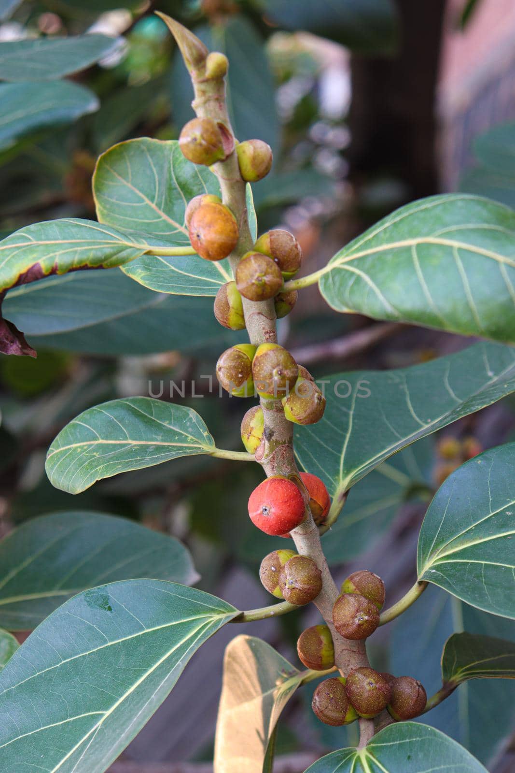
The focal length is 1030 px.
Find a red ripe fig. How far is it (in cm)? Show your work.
Location: (276, 506)
Opposite edges: (274, 534), (278, 475)
Apparent span = √((278 - 274)² + (534 - 475)²) = 59 px
True span ≈ 1.7 cm
Depth = focal length · true span / apparent span = 1030 · 1.7 / 59 = 29.7 cm
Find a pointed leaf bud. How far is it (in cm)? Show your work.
Location: (186, 42)
Opposite edges: (158, 11), (201, 64)
Apparent span = √((201 - 158)² + (64 - 11)²) = 68 px
True span ≈ 1.8 cm
Depth = focal length · true span / apparent span = 1030 · 1.8 / 68 = 27.3 cm
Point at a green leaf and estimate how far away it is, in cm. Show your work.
Location: (123, 440)
Opposite edges: (47, 461), (201, 421)
Apparent span = √((201 - 47)² + (461 - 421)²) = 159 px
True span ≈ 5.0 cm
Depth = focal length · true span / apparent span = 1030 · 5.0 / 159 = 32.4 cm
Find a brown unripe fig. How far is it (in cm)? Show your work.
Location: (213, 231)
Opposite edges: (211, 203), (216, 260)
Apparent span = √((216 - 211)² + (260 - 203)²) = 57 px
True span ≈ 1.6 cm
Depth = focal length · true span / apparent span = 1030 · 1.6 / 57 = 28.9 cm
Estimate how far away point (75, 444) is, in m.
0.318
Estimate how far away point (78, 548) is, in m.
0.411
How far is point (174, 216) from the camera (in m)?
0.345
